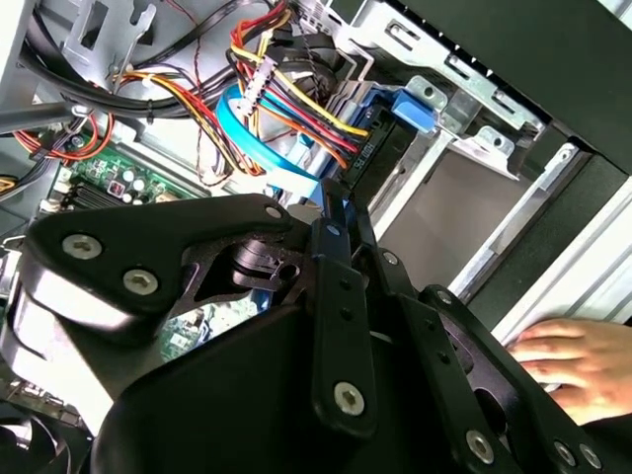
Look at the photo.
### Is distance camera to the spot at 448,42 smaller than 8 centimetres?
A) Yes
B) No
B

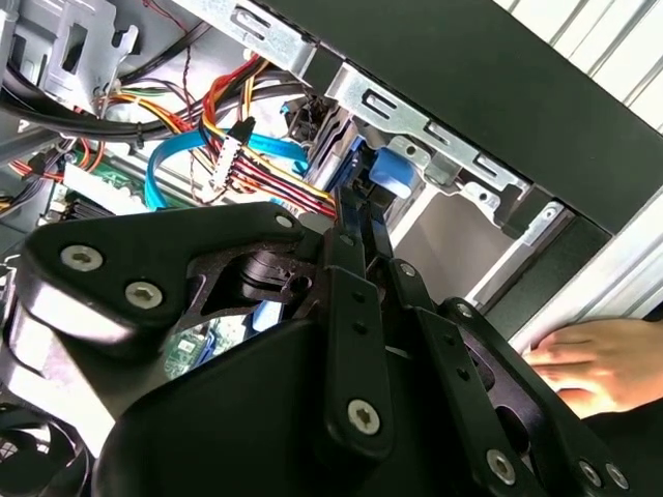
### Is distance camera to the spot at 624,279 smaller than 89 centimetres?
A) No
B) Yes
B

